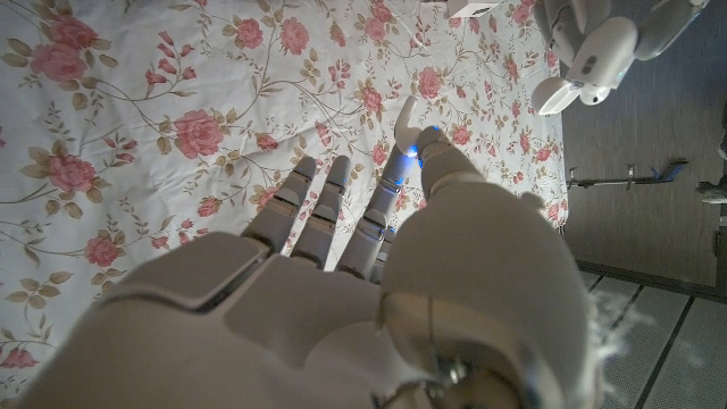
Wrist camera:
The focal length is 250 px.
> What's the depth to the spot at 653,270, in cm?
154.3 centimeters from the camera.
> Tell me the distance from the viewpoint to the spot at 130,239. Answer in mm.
Around 460 millimeters.
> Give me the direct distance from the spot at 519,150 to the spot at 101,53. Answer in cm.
Just about 112.1 centimeters.
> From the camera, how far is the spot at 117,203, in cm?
44.8 centimeters, roughly.
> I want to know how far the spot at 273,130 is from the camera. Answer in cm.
I'd estimate 55.0 centimeters.
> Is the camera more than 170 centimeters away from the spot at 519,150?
no
